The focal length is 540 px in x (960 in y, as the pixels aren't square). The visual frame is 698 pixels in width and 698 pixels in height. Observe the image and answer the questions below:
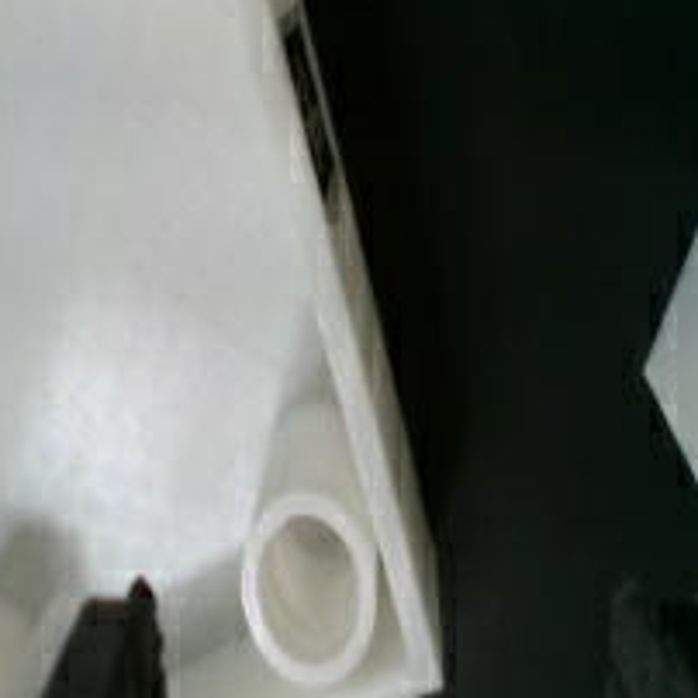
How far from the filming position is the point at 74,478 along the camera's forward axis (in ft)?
0.539

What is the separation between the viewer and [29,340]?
6.07 inches

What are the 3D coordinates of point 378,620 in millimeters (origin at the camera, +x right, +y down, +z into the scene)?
(8, 40, 144)

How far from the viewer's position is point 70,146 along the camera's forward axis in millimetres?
141

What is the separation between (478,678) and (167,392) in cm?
10.7

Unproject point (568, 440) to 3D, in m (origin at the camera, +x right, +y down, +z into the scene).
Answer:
(0.060, 0.014, 0.150)

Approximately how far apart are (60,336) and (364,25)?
9.7 centimetres

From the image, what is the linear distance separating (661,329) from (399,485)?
0.072 meters

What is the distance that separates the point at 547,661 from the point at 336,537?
7.0 cm

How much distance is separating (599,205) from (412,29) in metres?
0.052

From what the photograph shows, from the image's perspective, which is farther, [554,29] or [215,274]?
[215,274]

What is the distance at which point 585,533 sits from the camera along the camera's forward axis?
157mm

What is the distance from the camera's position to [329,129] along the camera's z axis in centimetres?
13.2

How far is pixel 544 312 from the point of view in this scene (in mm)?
142

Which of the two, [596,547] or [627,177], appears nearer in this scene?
[627,177]

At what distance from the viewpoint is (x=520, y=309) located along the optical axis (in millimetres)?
142

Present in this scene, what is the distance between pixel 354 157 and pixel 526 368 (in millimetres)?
56

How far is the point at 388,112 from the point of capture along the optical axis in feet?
0.436

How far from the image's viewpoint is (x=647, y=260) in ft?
0.448

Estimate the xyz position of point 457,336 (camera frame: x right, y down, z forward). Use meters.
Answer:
(0.029, -0.002, 0.146)
